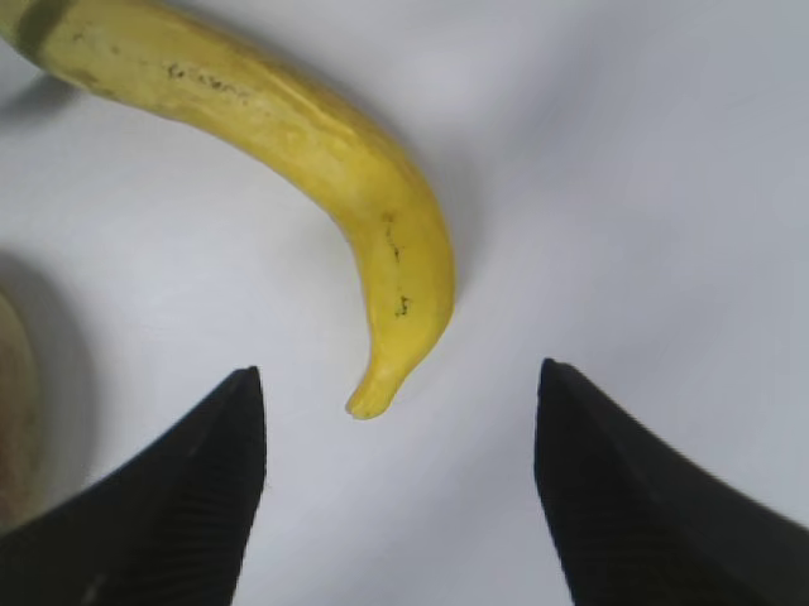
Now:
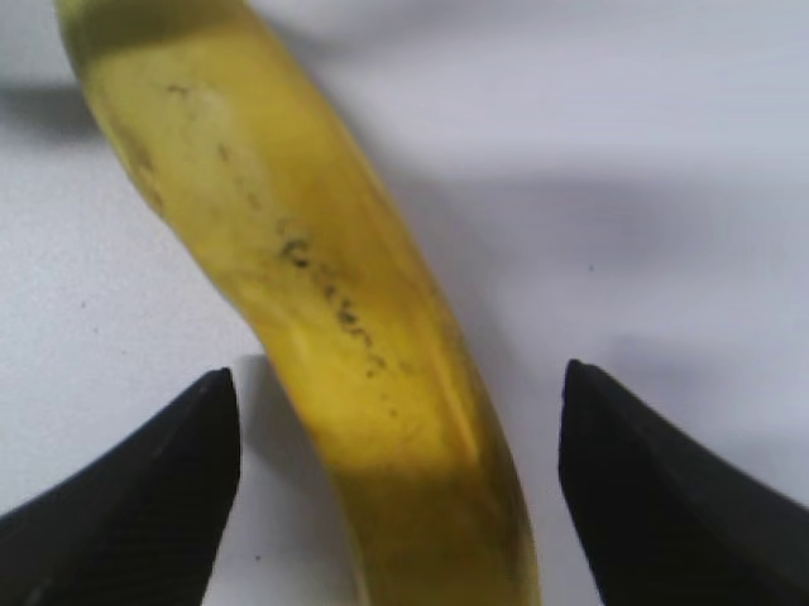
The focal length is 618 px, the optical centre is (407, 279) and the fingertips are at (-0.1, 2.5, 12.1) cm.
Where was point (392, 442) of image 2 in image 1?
[277, 126]
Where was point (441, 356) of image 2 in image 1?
[271, 74]
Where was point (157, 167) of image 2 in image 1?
[96, 77]
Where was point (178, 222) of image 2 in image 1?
[123, 96]
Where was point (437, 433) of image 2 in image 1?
[294, 109]
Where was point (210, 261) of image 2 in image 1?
[147, 103]
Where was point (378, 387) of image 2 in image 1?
[252, 106]
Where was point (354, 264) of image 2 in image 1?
[201, 58]
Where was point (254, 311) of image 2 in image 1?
[179, 111]
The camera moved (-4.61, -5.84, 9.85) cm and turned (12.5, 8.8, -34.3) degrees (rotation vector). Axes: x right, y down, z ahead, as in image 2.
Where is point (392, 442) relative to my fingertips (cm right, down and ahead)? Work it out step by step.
Match in image 1: (277, 126)
Lens distortion: small
Without the rotation = (277, 126) rotated by (-12.5, -8.8, 34.3) degrees = (258, 180)
Parallax in y = 180 - 442 = -262 px
Pixels from centre = 180 - 279 = -99 px
Depth = (focal length × move down - pixels from centre × move ahead) / parallax = (618 × (-5.84) - (-99) × 9.85) / (-262) = (-3609.12 - (-975.15)) / (-262) = -2633.97 / (-262) = 10.1 cm
Right of the camera = (x - centre x) × depth / focal length = (392 - 407) × 10.1 / 618 = -0.2 cm
Down from the camera = (y - centre y) × depth / focal length = (442 - 279) × 10.1 / 618 = 2.7 cm
Offset = (right, down, depth) - fingertips = (-0.2, 2.7, 10.1) - (-0.1, 2.5, 12.1) = (-0.1, 0.2, -2.0) cm
Between the fingers? yes
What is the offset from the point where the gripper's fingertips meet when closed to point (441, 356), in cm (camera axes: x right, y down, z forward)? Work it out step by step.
Match in image 1: (271, 74)
Lens distortion: small
Without the rotation = (271, 74) rotated by (-12.5, -8.8, 34.3) degrees = (283, 138)
Parallax in y = 138 - 356 = -218 px
Pixels from centre = 138 - 279 = -141 px
Depth = (focal length × move down - pixels from centre × move ahead) / parallax = (618 × (-5.84) - (-141) × 9.85) / (-218) = (-3609.12 - (-1388.85)) / (-218) = -2220.27 / (-218) = 10.2 cm
Right of the camera = (x - centre x) × depth / focal length = (441 - 407) × 10.2 / 618 = 0.6 cm
Down from the camera = (y - centre y) × depth / focal length = (356 - 279) × 10.2 / 618 = 1.3 cm
Offset = (right, down, depth) - fingertips = (0.6, 1.3, 10.2) - (-0.1, 2.5, 12.1) = (0.7, -1.2, -1.9) cm
Between the fingers? no
